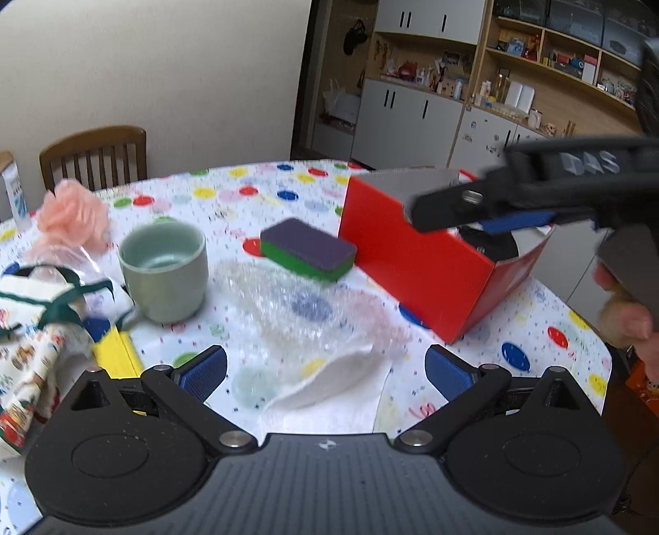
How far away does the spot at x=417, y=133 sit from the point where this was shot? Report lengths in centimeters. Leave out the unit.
211.0
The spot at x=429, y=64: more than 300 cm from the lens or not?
no
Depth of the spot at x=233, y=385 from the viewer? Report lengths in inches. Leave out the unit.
9.3
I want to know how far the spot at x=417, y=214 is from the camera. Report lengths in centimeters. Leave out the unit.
13.7
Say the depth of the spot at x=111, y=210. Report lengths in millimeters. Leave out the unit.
419
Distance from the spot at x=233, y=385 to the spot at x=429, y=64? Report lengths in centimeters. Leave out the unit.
281.9
